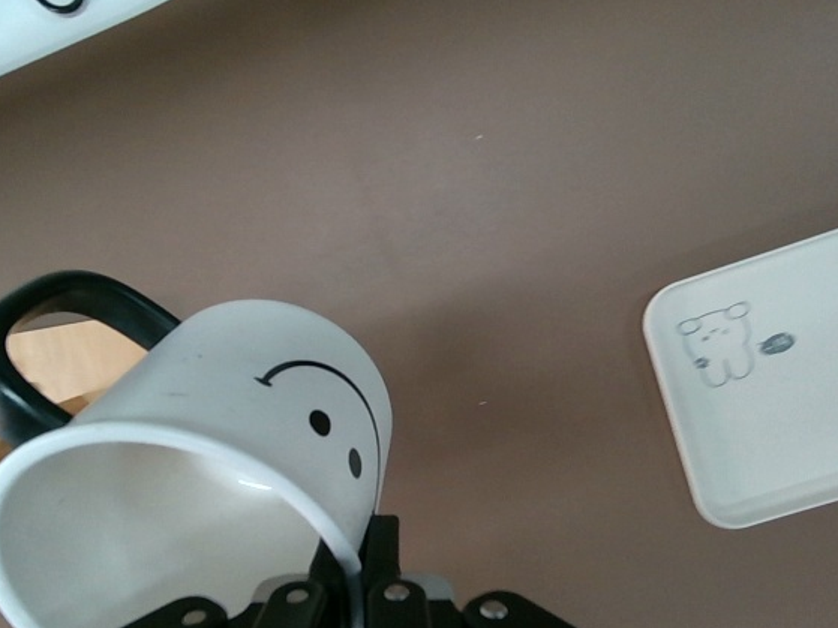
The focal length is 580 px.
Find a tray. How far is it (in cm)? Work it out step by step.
Location: (762, 339)
Edge pixels: (753, 257), (824, 502)
Apparent span = sqrt((824 - 753)^2 + (502 - 257)^2) = 255 px
Real span ≈ 21.8 cm
Distance = focal length * real span / apparent span = 580 * 21.8 / 255 = 49.6 cm
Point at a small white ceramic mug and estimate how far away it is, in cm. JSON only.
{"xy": [233, 454], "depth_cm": 11.6}
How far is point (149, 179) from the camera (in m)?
0.49
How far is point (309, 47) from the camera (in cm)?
47.5
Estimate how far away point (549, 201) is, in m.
0.48
